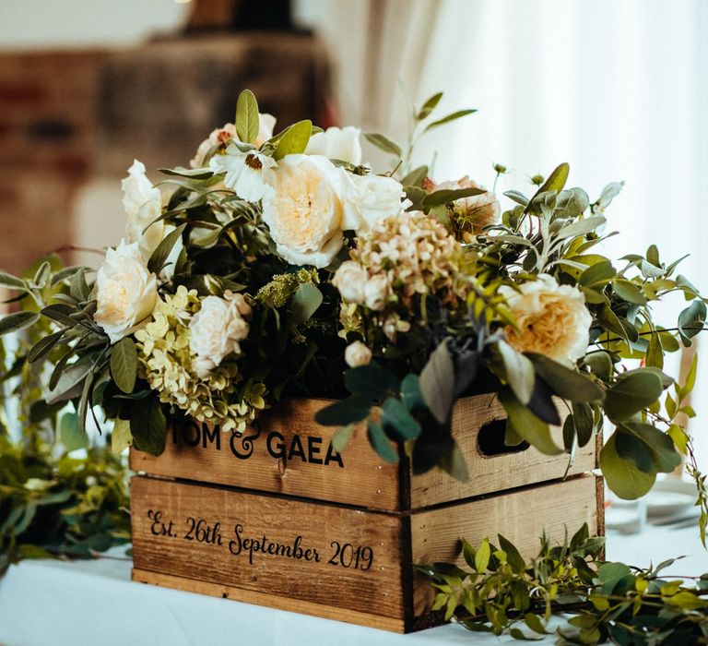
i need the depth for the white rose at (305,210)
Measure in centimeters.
109.0 cm
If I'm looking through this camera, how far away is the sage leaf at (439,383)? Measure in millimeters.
949 mm
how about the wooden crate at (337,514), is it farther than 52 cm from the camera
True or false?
true
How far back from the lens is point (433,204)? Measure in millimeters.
1141 mm
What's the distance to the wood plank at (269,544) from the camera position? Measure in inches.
45.2 in
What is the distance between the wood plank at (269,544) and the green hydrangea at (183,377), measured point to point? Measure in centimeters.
17.4 cm
